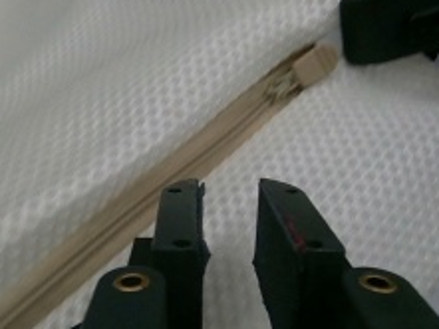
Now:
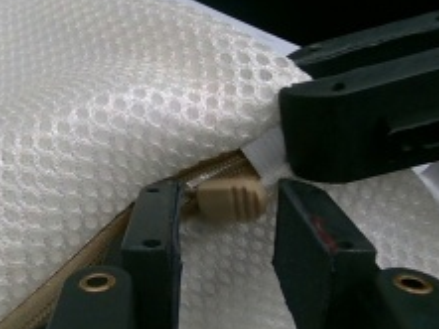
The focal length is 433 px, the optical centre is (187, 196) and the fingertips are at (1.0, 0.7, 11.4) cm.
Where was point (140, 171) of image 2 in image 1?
[238, 75]
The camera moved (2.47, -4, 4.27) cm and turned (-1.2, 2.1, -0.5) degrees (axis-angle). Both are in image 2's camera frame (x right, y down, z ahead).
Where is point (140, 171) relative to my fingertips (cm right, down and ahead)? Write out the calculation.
In image 1: (238, 75)
Lens distortion: small
Without the rotation = (238, 75) rotated by (1.2, -2.1, 0.5) degrees = (223, 66)
Disparity in y = 66 - 171 = -105 px
Pixels from centre = 66 - 196 = -130 px
Depth = (focal length * move down - pixels from centre * move ahead) / disparity = (433 * (-4) - (-130) * 4.27) / (-105) = (-1732 - (-555.1)) / (-105) = -1176.9 / (-105) = 11.2 cm
Right of the camera = (x - centre x) * depth / focal length = (140 - 187) * 11.2 / 433 = -1.2 cm
Down from the camera = (y - centre y) * depth / focal length = (171 - 196) * 11.2 / 433 = -0.6 cm
Offset = (right, down, depth) - fingertips = (-1.2, -0.6, 11.2) - (1.0, 0.7, 11.4) = (-2.2, -1.3, -0.2) cm
Between the fingers? maybe
